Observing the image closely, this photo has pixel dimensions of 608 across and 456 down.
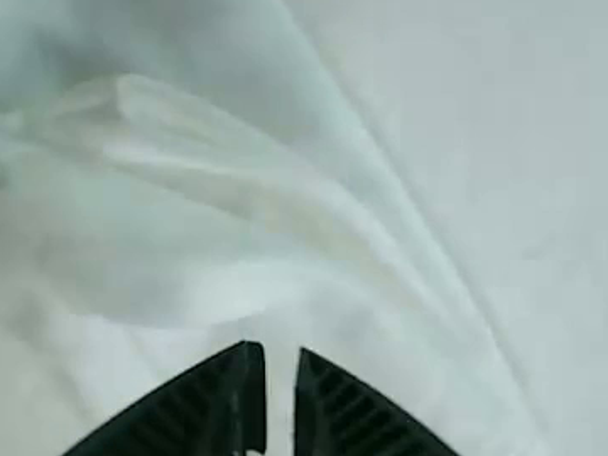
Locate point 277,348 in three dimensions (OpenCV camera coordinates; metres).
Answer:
(-0.007, 0.032, 0.197)

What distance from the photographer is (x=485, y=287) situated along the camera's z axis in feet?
0.650

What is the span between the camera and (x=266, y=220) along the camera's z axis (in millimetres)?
188

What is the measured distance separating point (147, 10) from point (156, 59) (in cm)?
1.1

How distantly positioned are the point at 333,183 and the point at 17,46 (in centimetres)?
7.9

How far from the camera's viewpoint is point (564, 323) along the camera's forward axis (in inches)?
7.98

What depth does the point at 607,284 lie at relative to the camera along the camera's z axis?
0.201m

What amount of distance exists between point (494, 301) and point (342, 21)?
8.1 cm

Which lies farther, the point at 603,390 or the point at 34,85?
the point at 603,390

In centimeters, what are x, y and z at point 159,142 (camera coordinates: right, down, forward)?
(-3.4, -2.0, 18.2)

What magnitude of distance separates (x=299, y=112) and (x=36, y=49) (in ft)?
0.202

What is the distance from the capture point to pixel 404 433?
0.107 m

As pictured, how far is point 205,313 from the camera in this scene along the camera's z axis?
193mm

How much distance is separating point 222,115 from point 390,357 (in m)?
0.076

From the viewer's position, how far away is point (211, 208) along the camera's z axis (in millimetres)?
187

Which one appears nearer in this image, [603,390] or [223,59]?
[223,59]

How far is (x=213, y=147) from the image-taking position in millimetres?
184

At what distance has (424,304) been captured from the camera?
197mm

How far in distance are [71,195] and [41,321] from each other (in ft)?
0.110

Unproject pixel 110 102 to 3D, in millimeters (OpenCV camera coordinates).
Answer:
(-45, -29, 178)
